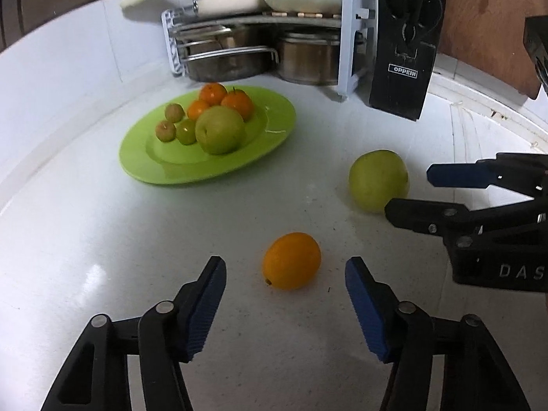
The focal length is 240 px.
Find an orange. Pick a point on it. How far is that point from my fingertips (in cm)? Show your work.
Where the fingertips would meet: pixel (285, 259), depth ≈ 13.1 cm
Orange: pixel (291, 261), depth ≈ 13.2 cm
Ahead = object depth - fingertip depth = 13.2 - 13.1 = 0.1 cm
Right of the fingertips ≈ 0.4 cm
Down from the fingertips ≈ 0.2 cm
Distance = √(ahead² + right² + down²) = √(0.1² + 0.4² + 0.2²) = 0.5 cm
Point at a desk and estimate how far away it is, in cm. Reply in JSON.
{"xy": [92, 246], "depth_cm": 16.6}
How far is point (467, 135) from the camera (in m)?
0.286
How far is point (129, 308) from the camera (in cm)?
13.2
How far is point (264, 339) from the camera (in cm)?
12.5
